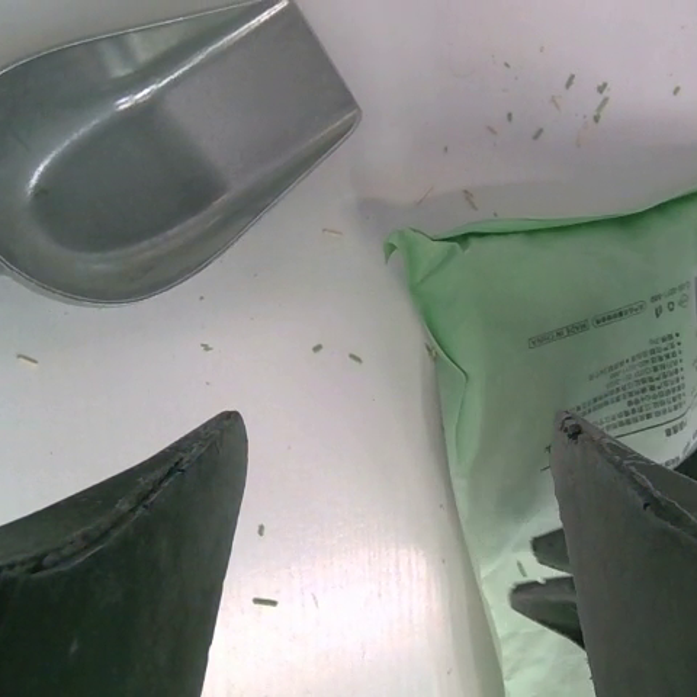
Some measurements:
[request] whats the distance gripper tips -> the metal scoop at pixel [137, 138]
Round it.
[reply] 6 inches
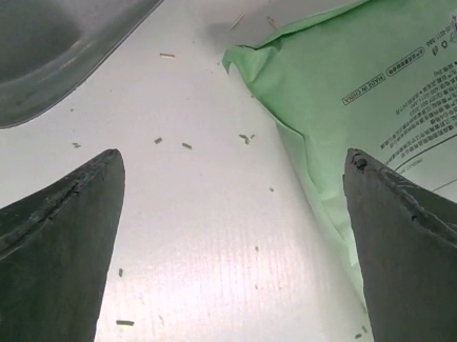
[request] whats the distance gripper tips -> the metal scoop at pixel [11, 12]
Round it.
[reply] 6 inches
